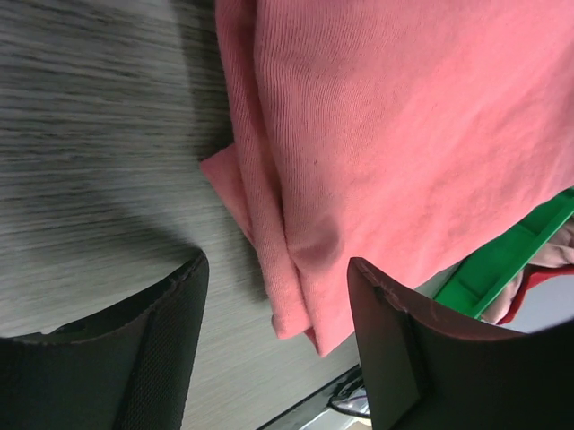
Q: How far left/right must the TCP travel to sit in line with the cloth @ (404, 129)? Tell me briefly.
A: Estimate: 48mm right.
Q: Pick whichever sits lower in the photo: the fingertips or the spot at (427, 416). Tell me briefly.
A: In the photo, the spot at (427, 416) appears lower than the fingertips.
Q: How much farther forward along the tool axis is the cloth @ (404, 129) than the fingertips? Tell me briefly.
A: Still 29mm.
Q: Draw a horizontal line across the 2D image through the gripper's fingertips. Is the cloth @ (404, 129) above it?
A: Yes.
